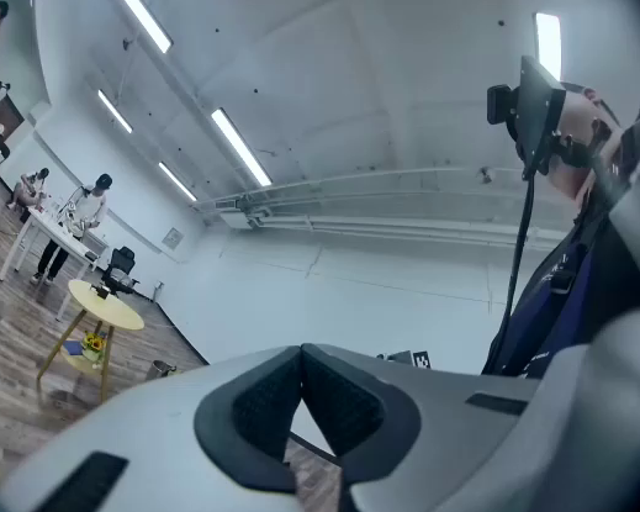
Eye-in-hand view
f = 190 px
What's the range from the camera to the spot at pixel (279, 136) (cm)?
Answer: 346.6 cm
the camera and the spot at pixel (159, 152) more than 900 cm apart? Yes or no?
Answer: No
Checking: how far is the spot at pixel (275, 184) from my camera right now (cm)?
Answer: 474.9 cm
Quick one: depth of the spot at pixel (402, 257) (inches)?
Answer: 130.9 in
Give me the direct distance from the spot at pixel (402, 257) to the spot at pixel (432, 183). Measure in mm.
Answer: 1615 mm
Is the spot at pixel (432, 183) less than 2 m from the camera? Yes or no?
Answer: No
